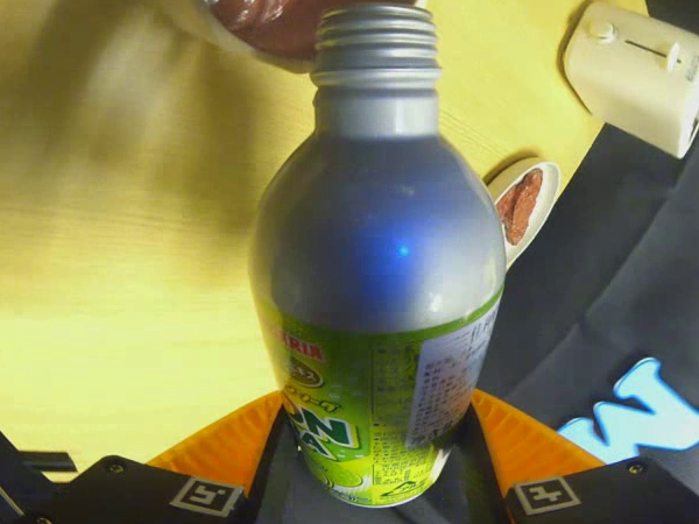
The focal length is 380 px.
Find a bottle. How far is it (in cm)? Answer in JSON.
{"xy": [375, 255], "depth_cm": 7.0}
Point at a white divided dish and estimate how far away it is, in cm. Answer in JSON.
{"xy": [510, 177], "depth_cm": 40.9}
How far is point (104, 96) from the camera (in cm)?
15.3
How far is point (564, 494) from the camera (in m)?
0.061
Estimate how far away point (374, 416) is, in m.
0.090
